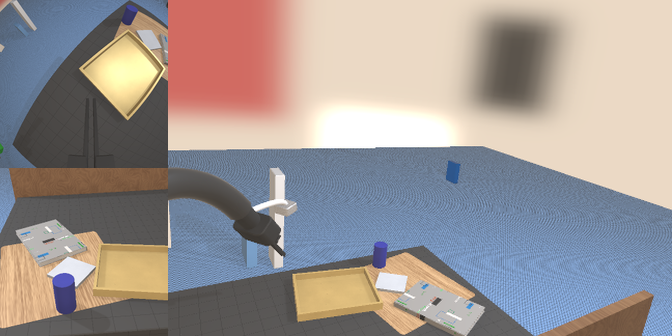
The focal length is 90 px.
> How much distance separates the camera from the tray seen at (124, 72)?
24.4cm
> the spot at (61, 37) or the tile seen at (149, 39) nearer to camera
the tile seen at (149, 39)
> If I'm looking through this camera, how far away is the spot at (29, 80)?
96.0cm
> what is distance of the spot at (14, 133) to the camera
88.2cm
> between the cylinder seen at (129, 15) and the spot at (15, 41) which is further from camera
the spot at (15, 41)
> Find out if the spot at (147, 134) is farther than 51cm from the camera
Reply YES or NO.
NO
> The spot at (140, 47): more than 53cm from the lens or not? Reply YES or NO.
NO
